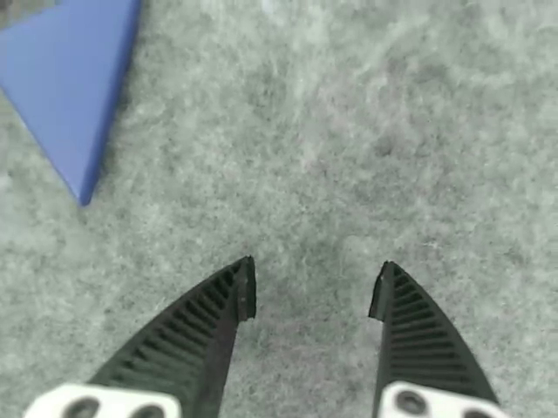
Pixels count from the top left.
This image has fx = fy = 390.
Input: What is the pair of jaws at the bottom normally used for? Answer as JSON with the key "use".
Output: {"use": "gripping and picking up objects"}
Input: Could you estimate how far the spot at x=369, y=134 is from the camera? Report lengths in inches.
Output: 5.1 inches.
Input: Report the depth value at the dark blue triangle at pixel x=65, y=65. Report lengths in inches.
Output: 4.2 inches.
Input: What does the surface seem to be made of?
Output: Stone or stone-look laminate
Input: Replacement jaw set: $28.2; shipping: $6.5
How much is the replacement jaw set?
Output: The replacement jaw set costs $28.2.
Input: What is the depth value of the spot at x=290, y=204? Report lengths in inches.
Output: 5.1 inches.
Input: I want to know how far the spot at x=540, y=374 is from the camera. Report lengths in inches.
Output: 5.9 inches.
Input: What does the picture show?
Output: A blue triangular piece lies on a mottled grey surface, with two dark gripper fingers reaching in from the bottom edge.
